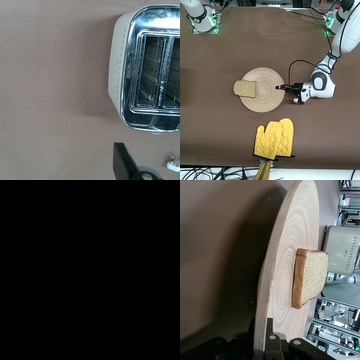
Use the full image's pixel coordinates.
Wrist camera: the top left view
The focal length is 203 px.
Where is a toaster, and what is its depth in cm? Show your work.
Location: (161, 69)
Edge pixels: (148, 130), (165, 5)
Size in the image = sqrt((165 - 148)^2 + (130 - 5)^2) = 126 px
Physical size: about 24.4 cm
Depth = focal length * physical size / size in the image = 203 * 24.4 / 126 = 39.3 cm
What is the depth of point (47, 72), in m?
0.58
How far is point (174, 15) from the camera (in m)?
0.36
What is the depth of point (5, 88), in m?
0.59
